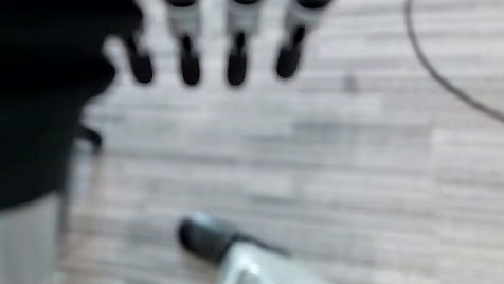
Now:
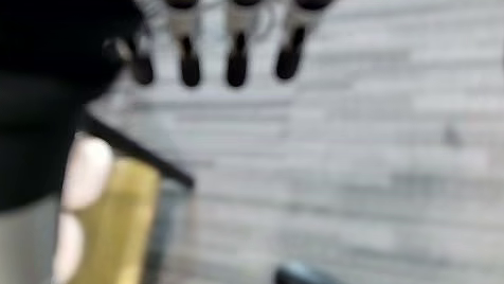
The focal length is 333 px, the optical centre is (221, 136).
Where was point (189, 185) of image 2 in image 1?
[97, 142]
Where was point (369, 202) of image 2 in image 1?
[271, 151]
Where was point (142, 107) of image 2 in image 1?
hidden
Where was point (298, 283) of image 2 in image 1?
[199, 234]
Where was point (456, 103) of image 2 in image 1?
[358, 50]
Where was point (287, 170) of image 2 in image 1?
[195, 122]
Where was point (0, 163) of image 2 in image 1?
on the gripper
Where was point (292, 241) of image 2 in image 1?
[197, 192]
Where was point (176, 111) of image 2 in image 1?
hidden
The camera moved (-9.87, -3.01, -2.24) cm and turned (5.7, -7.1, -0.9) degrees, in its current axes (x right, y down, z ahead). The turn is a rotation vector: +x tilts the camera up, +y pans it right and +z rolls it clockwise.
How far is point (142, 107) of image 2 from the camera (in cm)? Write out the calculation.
In image 1: hidden, so can't triangulate
Depth by eye ≈ 83.1 cm
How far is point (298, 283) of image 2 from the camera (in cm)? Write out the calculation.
In image 1: (199, 234)
Lens distortion: small
With the camera's turn undone = (199, 234) rotated by (-5.7, 7.1, 0.9) degrees = (238, 271)
Shift in x = 238 − 298 = -60 px
Pixels from centre = 238 − 221 = 17 px
Depth = (focal length × move right − pixels from centre × move ahead) ÷ shift = (333 × (-9.87) − 17 × (-2.24)) ÷ (-60) = (-3286.71 − (-38.08)) ÷ (-60) = -3248.63 ÷ (-60) = 54.1 cm
